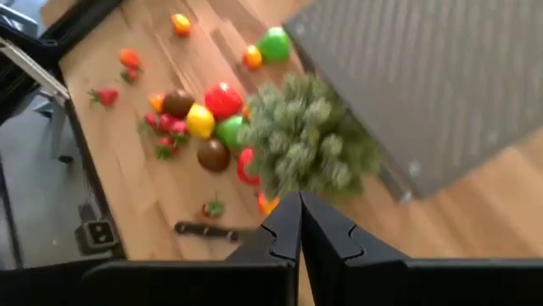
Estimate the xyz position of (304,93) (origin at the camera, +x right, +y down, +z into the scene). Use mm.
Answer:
(27, -58, 273)

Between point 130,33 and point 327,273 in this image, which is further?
point 130,33

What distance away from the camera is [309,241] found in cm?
8.5

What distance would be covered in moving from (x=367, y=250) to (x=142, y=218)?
471 millimetres

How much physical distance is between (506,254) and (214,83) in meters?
0.46

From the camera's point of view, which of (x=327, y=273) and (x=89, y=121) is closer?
(x=327, y=273)

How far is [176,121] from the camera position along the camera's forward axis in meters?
0.45

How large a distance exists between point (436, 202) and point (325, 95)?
7.79 inches

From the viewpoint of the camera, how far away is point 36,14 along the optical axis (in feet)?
2.13

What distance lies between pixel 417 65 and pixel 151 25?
515 mm

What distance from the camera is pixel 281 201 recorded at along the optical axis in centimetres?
9.2

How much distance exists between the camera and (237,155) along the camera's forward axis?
0.42m

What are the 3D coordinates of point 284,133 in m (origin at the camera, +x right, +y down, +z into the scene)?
(0.007, -0.018, 0.259)

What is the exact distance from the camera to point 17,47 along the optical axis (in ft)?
1.76

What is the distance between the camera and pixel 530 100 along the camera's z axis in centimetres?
20.1

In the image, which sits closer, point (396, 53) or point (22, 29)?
point (396, 53)

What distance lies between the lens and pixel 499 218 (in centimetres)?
30.6

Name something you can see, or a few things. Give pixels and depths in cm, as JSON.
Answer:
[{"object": "fruit", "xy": [204, 120], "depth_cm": 41.9}]
